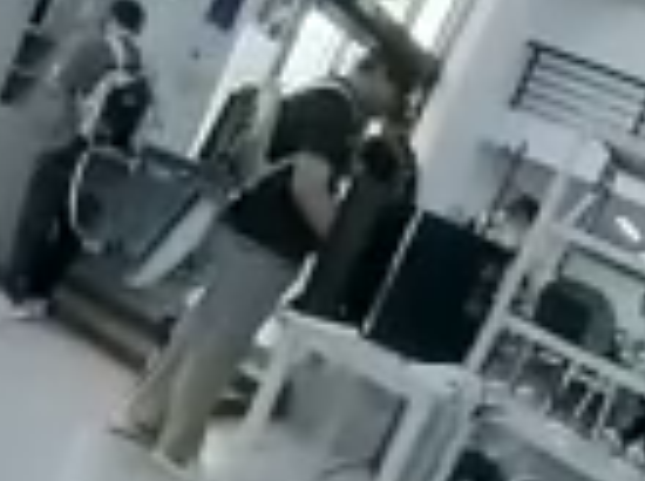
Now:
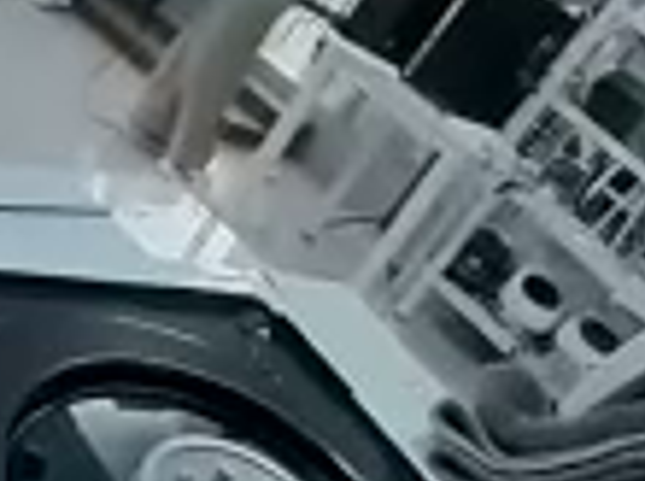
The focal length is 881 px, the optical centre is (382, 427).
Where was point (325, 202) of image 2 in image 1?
[315, 454]
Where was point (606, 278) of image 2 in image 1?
[592, 471]
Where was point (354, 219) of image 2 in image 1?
[345, 466]
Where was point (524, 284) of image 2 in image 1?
out of view
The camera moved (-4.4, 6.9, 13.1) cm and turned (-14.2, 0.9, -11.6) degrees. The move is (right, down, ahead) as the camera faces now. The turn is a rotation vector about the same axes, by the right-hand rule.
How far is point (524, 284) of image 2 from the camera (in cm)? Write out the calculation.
In image 1: out of view, so can't triangulate
Depth by eye ≈ 386.6 cm
